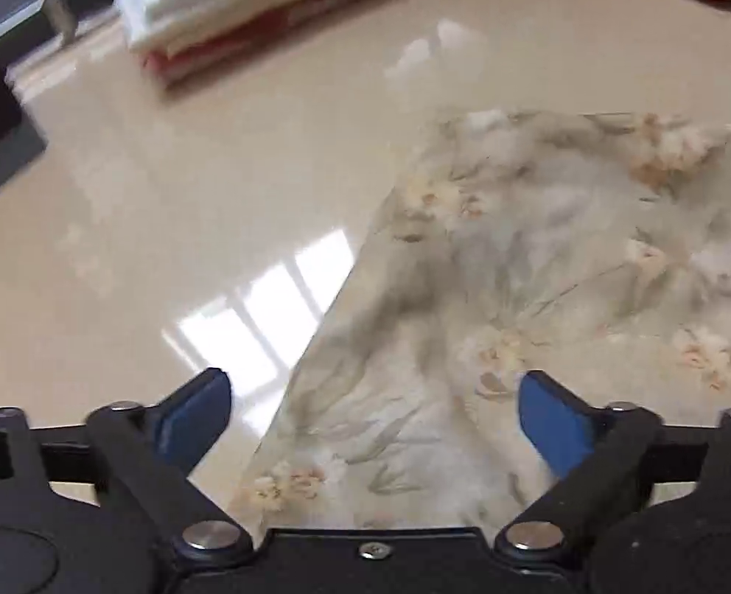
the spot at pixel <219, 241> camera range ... 11.4 in
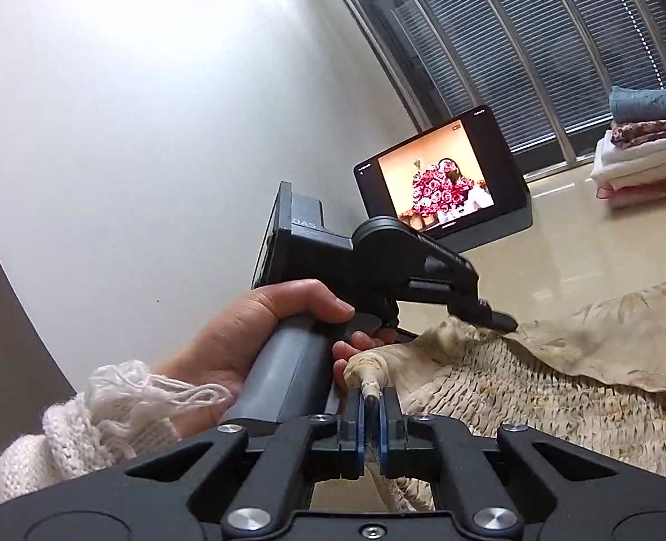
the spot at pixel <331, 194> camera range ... 32.3 in
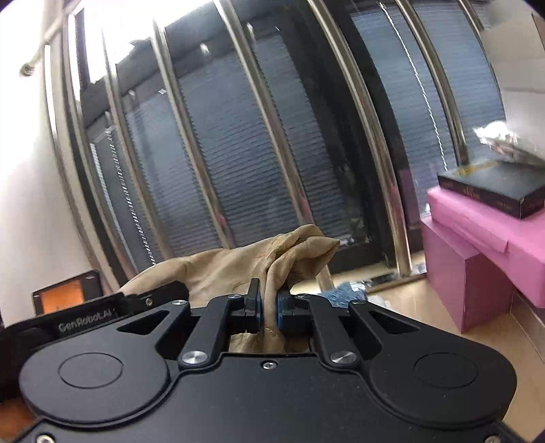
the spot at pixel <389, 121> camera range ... 14.6 in
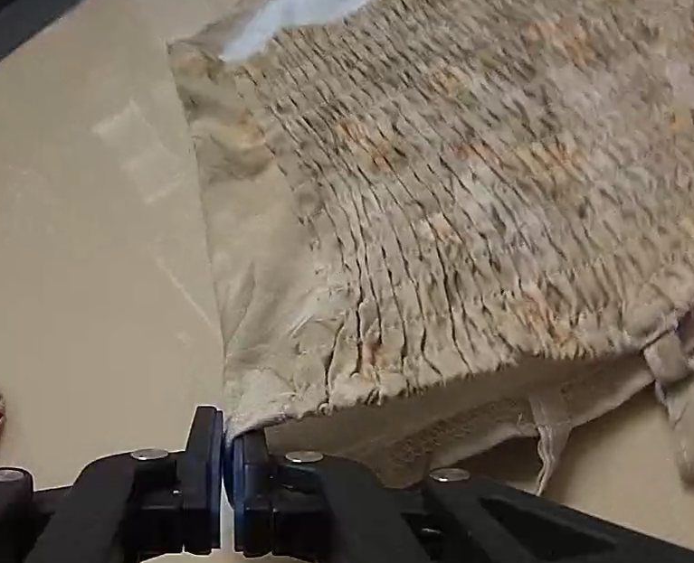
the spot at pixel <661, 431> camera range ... 5.9 in
